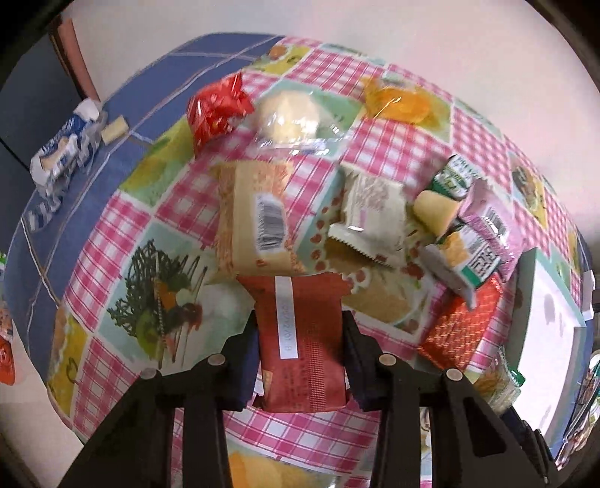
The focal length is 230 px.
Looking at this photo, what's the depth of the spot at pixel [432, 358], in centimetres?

14.7 cm

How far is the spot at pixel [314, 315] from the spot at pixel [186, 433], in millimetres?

72 mm

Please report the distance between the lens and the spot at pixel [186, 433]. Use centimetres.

4.2 cm

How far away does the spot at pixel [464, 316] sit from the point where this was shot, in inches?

6.1 in

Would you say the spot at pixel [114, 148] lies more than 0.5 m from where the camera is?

no

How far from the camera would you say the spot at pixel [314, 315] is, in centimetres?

10.1 cm

